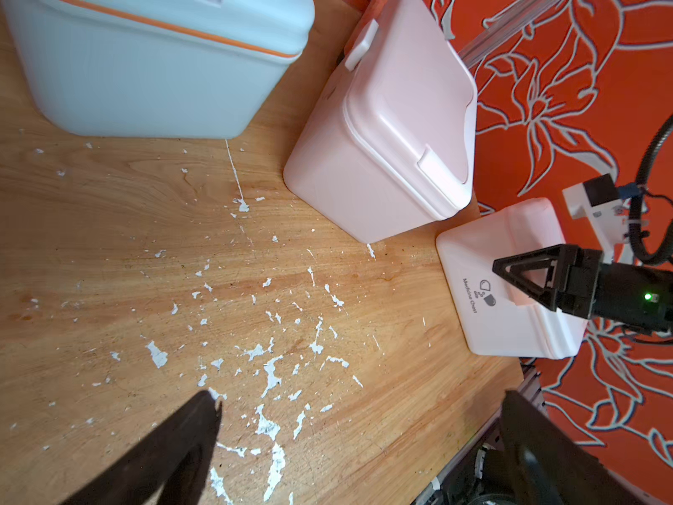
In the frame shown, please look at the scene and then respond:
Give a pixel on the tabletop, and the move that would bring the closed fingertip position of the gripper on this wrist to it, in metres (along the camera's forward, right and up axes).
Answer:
(83, 271), offset (0.119, -0.185, 0.036)

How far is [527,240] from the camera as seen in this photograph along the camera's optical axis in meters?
0.376

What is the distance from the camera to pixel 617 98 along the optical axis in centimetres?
47.7

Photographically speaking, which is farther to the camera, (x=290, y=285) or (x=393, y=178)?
(x=290, y=285)

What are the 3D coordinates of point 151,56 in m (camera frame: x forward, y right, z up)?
(0.173, -0.108, 0.108)

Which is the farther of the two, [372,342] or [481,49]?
[481,49]

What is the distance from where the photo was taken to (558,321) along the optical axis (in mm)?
367

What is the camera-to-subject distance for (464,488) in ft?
1.285

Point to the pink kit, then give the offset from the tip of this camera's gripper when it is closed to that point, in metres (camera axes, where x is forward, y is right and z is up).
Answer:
[370, 144], offset (0.135, 0.021, 0.131)

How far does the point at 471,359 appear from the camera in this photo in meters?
0.476

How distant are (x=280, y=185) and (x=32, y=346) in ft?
0.722

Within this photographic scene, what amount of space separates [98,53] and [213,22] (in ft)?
0.208

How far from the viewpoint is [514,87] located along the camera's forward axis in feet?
2.016

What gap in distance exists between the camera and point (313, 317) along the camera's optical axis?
31.4 centimetres

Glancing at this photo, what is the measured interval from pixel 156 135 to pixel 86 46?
0.101 m

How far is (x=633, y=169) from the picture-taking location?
0.469m

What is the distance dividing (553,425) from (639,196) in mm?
321

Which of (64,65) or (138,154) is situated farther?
(138,154)

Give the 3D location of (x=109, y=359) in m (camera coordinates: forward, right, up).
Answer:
(0.214, -0.157, -0.070)
